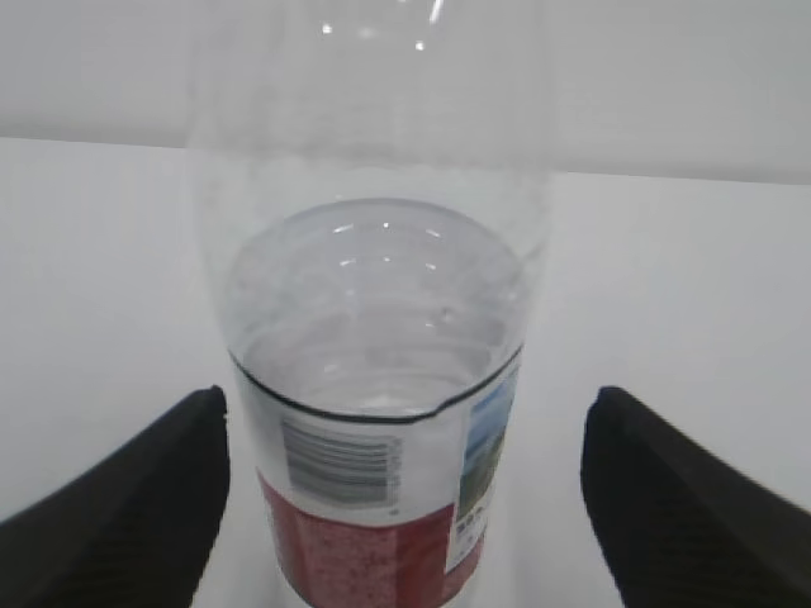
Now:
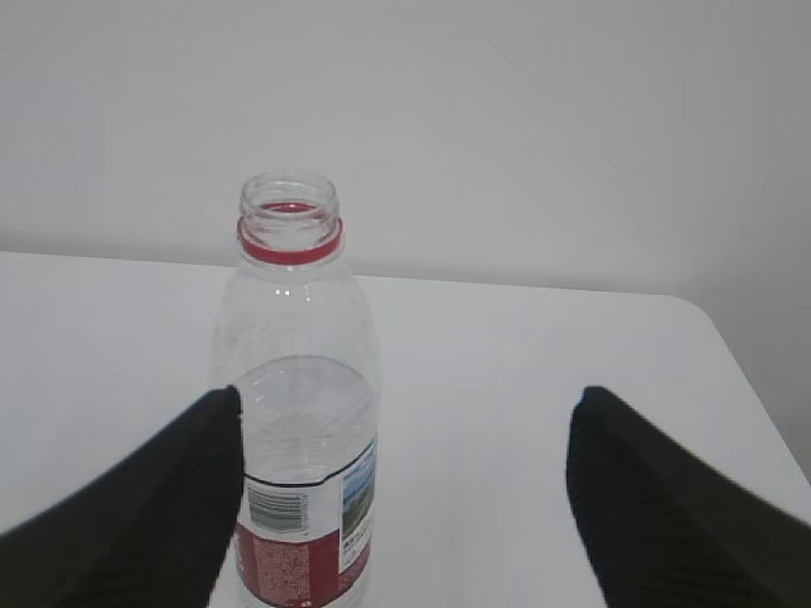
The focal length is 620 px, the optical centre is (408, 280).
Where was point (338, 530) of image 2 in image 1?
[452, 504]
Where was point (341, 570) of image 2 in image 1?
[449, 568]
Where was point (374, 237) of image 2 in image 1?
[455, 114]
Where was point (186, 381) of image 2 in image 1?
[213, 289]
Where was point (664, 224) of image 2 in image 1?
out of view
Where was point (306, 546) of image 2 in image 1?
[393, 532]
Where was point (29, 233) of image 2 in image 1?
[26, 115]
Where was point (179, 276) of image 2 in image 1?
[206, 166]
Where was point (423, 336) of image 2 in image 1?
[525, 238]
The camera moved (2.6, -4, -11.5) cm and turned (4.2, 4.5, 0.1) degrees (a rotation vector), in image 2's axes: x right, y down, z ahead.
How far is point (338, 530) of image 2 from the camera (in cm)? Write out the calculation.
In image 1: (452, 504)
Lens distortion: small
With the camera's turn undone = (452, 504) rotated by (-4.2, -4.5, -0.1) degrees = (404, 556)
Shift in x = 404 − 338 = 66 px
Pixels from centre = 404 − 408 = -4 px
Depth = (focal length × move right − pixels from centre × move ahead) / shift = (620 × 2.6 − (-4) × (-11.5)) / 66 = (1612 − 46) / 66 = 1566 / 66 = 23.7 cm
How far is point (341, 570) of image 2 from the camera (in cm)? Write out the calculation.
In image 1: (449, 568)
Lens distortion: small
With the camera's turn undone = (449, 568) rotated by (-4.2, -4.5, -0.1) degrees = (401, 625)
Shift in x = 401 − 341 = 60 px
Pixels from centre = 401 − 408 = -7 px
Depth = (focal length × move right − pixels from centre × move ahead) / shift = (620 × 2.6 − (-7) × (-11.5)) / 60 = (1612 − 80.5) / 60 = 1531.5 / 60 = 25.5 cm
